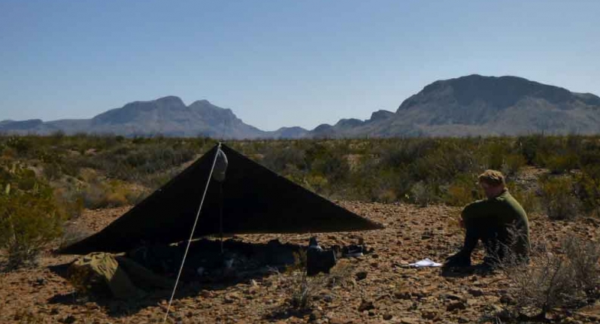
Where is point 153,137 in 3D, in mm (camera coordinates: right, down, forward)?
(-9577, -1616, 37007)

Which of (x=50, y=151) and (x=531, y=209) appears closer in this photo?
(x=531, y=209)

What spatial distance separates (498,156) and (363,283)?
12.4m

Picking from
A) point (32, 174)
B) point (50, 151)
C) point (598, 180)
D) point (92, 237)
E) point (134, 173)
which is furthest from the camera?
point (50, 151)

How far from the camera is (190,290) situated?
5878 mm

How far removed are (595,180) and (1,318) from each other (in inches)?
461

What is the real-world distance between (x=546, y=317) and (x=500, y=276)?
45.1 inches

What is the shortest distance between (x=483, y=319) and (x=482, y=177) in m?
1.90

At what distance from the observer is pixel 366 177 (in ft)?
54.3

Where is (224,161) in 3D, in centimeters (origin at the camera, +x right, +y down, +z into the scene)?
(-84, -1, 629)

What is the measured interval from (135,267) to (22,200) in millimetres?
2305

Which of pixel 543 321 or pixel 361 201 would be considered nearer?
pixel 543 321

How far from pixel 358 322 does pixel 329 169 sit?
44.9 feet

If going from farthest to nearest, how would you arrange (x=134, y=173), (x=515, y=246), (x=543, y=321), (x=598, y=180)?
(x=134, y=173)
(x=598, y=180)
(x=515, y=246)
(x=543, y=321)

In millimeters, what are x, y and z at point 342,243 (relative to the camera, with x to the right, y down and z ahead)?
(562, 1084, 7498)

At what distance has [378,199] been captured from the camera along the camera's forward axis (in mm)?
12780

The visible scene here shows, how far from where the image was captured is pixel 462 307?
15.4 ft

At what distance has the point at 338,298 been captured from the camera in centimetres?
526

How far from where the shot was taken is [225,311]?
17.0 feet

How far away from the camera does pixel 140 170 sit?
20.5 metres

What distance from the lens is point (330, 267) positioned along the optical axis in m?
6.16

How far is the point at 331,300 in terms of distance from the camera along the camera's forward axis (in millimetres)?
5214

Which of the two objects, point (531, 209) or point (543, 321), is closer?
point (543, 321)
